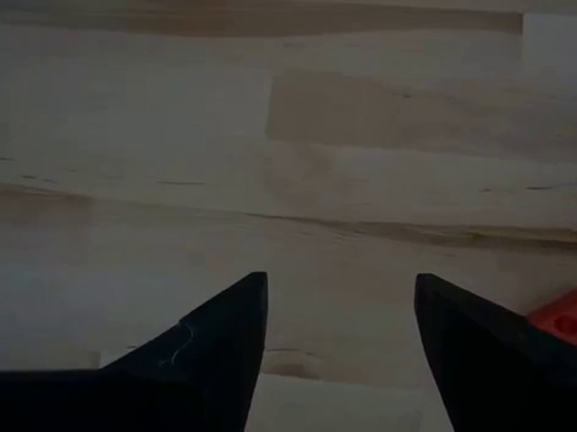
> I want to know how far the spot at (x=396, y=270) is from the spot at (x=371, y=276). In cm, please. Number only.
1.5
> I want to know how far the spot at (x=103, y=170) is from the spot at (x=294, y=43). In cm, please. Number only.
14.5
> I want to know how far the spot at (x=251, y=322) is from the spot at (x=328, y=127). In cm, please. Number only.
17.9
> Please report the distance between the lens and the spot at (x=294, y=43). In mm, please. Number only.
252
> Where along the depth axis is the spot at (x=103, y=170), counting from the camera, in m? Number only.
0.257
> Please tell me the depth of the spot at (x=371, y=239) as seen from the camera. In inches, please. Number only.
9.2
